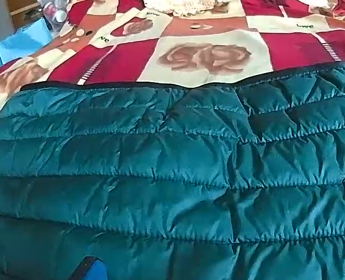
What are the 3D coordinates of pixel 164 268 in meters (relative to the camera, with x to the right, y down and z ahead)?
(-0.006, 0.072, 0.166)

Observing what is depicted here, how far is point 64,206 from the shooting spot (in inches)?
8.09

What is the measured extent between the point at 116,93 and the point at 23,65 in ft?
1.979

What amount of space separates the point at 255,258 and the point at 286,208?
3.7 cm

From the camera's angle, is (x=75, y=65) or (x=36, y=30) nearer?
(x=75, y=65)

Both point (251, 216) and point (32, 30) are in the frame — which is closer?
point (251, 216)

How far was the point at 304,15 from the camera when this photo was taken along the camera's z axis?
944mm

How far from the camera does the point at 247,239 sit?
0.172 metres

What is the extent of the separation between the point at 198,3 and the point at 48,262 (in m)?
1.114

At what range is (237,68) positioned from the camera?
54.8 centimetres

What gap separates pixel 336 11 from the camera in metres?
0.907

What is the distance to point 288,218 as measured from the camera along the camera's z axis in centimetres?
17.3

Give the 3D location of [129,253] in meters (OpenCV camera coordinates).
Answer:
(-0.026, 0.065, 0.174)

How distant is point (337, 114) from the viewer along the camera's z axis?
0.220m

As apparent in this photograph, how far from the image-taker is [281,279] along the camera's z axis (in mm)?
151

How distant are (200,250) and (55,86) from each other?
10.52 inches
